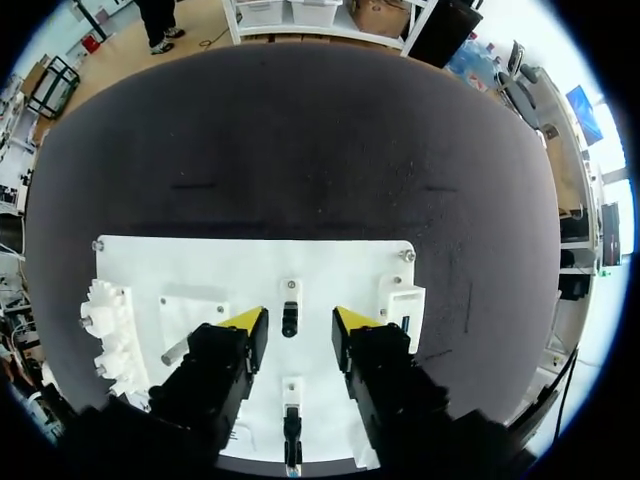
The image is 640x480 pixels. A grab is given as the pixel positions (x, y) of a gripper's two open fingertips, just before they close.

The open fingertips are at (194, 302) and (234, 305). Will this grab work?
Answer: No

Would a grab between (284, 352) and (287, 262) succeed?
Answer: Yes

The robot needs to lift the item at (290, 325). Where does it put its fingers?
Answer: [[267, 309], [314, 311]]

